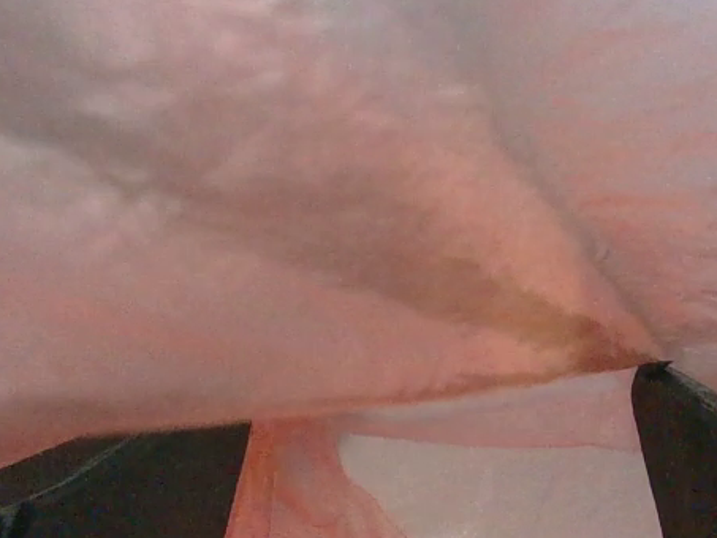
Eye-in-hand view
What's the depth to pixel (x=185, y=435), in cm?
11.6 cm
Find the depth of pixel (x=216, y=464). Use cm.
12.9 cm
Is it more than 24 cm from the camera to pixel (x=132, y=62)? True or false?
false
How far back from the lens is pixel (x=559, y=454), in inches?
6.9 in
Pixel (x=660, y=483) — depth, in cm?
12.3 cm
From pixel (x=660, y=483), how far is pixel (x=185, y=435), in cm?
8.7 cm
